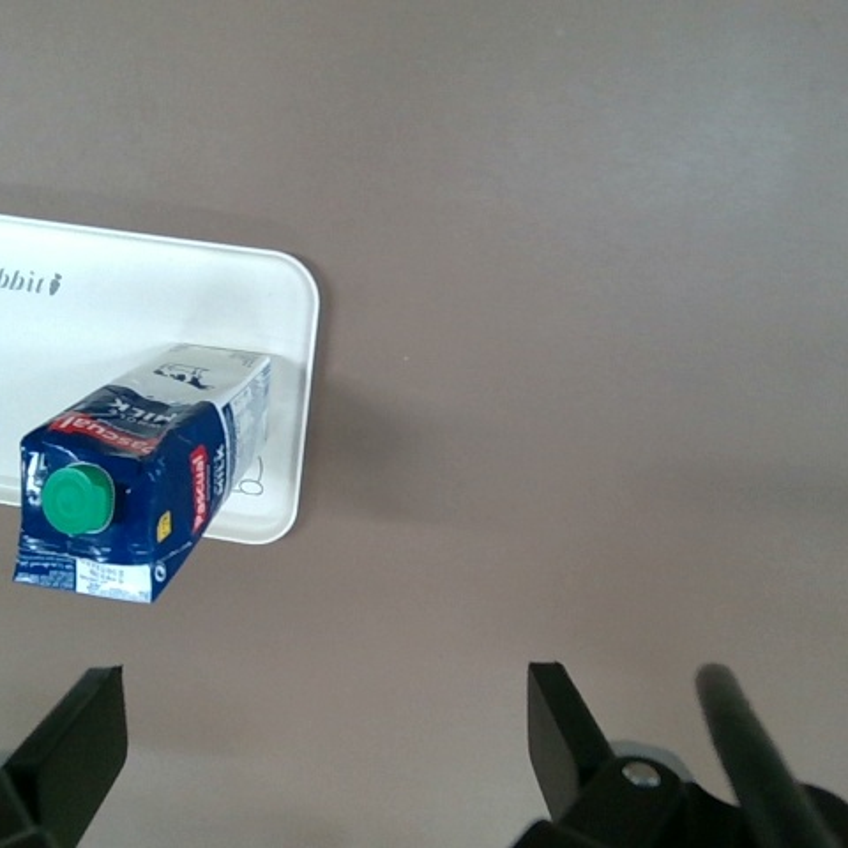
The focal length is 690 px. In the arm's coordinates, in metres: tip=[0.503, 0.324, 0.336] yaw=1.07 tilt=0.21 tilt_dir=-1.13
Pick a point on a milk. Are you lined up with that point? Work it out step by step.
Milk: at (129, 486)
Spot straight below the gripper: (409, 378)
Error right in the picture ≈ -0.115 m
Error up in the picture ≈ -0.009 m
Picture right, in the arm's axes = (cos(yaw), sin(yaw)) = (cos(1.07), sin(1.07)) = (0.480, 0.877)
Picture up, in the arm's axes = (-sin(yaw), cos(yaw)) = (-0.877, 0.480)
Move = error right × picture right + error up × picture up = -0.115 × (0.480, 0.877) + (-0.009) × (-0.877, 0.480) = (-0.047, -0.105) m
Target = tip + move = (0.503, 0.324) + (-0.047, -0.105) = (0.456, 0.219) m
Length of the move = √((-0.047)² + (-0.105)²) = 0.115 m
Lined up (within 0.02 m)? 0.115 ≥ 0.02, so no
